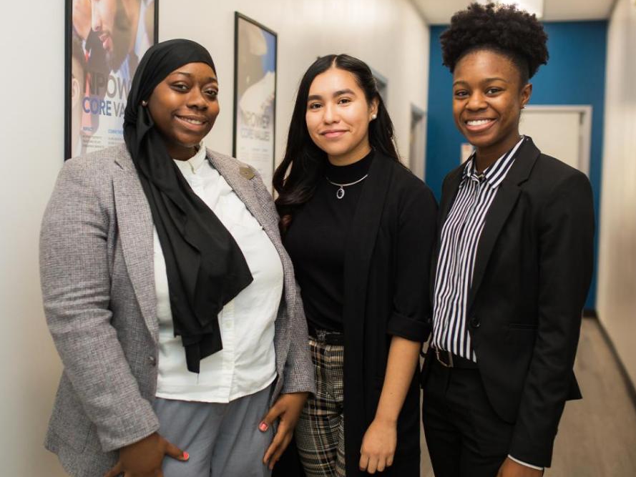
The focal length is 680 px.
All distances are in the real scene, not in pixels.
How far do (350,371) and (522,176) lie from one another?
55cm

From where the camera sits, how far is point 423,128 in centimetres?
736

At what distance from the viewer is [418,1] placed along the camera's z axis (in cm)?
642

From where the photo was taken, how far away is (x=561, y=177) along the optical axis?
1.32 metres

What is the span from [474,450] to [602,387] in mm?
3411

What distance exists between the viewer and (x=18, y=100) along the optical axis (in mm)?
1559

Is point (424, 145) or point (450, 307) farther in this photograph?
point (424, 145)

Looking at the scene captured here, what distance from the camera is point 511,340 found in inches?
53.7

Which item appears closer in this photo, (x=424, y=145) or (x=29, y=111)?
(x=29, y=111)

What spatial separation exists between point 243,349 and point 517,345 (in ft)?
1.78

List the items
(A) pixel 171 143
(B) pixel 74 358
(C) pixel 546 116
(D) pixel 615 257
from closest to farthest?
1. (B) pixel 74 358
2. (A) pixel 171 143
3. (D) pixel 615 257
4. (C) pixel 546 116

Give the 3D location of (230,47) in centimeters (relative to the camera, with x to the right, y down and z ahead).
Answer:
(-35, -76, 270)

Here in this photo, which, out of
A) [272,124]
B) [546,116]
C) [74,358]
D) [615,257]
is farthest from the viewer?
[546,116]

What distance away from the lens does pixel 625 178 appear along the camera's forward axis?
502 centimetres

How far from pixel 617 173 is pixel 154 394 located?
5209 millimetres

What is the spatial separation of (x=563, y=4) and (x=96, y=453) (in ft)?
20.4

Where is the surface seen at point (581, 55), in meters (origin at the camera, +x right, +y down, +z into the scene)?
(2.65, -1.84, 7.00)

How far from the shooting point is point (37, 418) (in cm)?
168

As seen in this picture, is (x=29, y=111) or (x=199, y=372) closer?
(x=199, y=372)

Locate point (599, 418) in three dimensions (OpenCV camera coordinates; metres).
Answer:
(1.56, 1.00, 3.86)

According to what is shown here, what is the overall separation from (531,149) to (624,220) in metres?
4.05

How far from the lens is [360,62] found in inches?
62.6

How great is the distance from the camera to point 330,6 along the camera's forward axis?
13.1 feet
